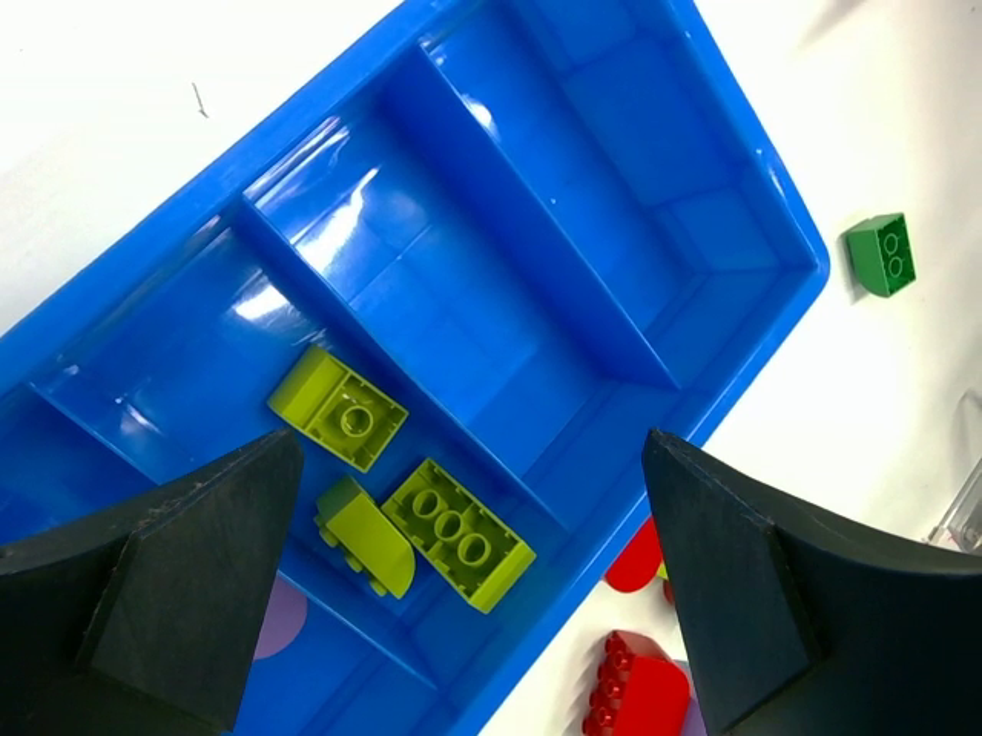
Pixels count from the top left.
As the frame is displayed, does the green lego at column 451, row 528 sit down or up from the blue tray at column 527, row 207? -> down
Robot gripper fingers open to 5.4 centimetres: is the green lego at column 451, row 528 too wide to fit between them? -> No
